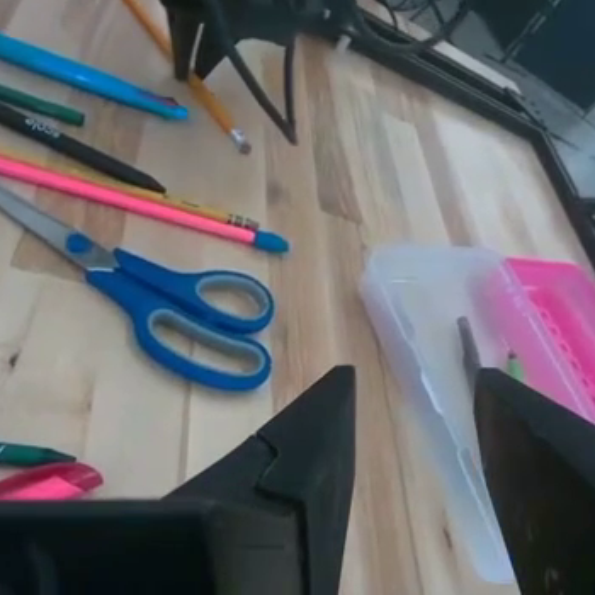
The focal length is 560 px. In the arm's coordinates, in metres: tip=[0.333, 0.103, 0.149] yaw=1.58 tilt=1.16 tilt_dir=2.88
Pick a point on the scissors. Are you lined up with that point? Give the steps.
Scissors: at (160, 306)
Spot straight below the gripper: (161, 579)
Offset right in the picture ≈ -0.032 m
Offset up in the picture ≈ 0.121 m
Picture right, in the arm's axes = (cos(yaw), sin(yaw)) = (cos(1.58), sin(1.58)) = (-0.009, 1.000)
Picture up, in the arm's axes = (-sin(yaw), cos(yaw)) = (-1.000, -0.009)
Move = offset right × picture right + offset up × picture up = -0.032 × (-0.009, 1.000) + 0.121 × (-1.000, -0.009) = (-0.121, -0.033) m
Goal = tip + move = (0.333, 0.103) + (-0.121, -0.033) = (0.212, 0.070) m
Distance to move = √((-0.121)² + (-0.033)²) = 0.125 m
Lined up (within 0.02 m)? 0.125 ≥ 0.02, so no
